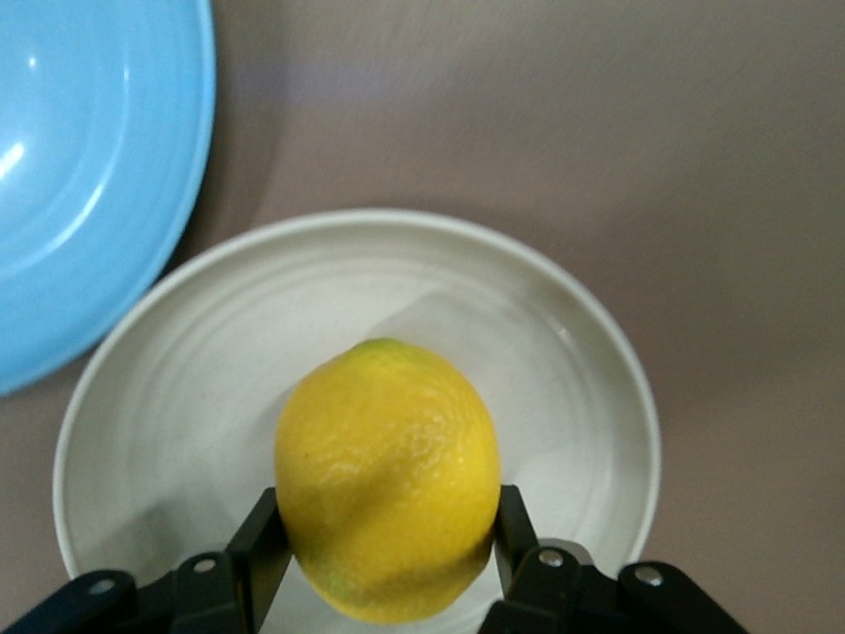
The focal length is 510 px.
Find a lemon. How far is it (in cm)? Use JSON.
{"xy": [388, 481], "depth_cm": 12.0}
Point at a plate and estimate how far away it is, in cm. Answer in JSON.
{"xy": [165, 455], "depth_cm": 16.1}
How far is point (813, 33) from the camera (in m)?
0.160
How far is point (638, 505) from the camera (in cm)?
17.0
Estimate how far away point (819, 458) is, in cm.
20.5
